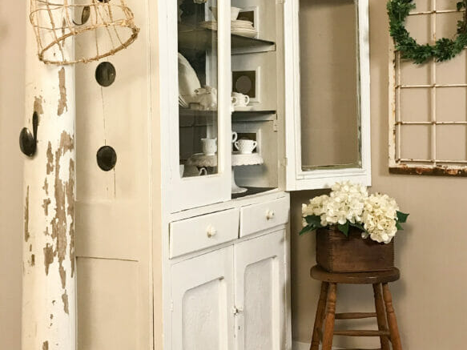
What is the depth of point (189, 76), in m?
2.59
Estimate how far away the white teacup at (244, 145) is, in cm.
316.0
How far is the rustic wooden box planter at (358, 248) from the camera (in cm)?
311.5
